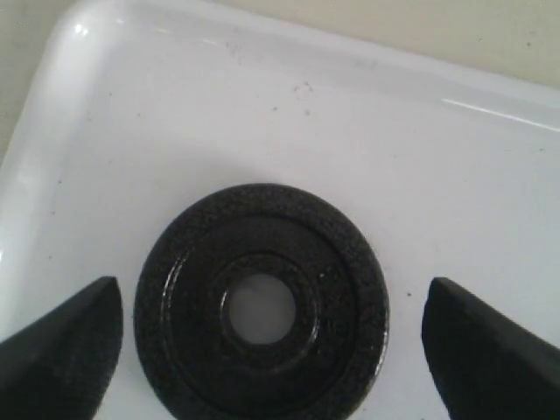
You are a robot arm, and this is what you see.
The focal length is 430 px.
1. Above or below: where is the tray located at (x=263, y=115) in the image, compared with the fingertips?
The tray located at (x=263, y=115) appears above the fingertips in the image.
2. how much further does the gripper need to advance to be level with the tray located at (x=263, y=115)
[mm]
Projected onto the approach axis, the distance from the fingertips to the tray located at (x=263, y=115) comes to 77 mm.
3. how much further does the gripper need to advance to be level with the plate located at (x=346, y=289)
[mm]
Projected onto the approach axis, the distance from the fingertips to the plate located at (x=346, y=289) comes to 25 mm.
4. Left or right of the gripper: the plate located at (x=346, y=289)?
In the photo, the plate located at (x=346, y=289) is found to the right of the gripper.
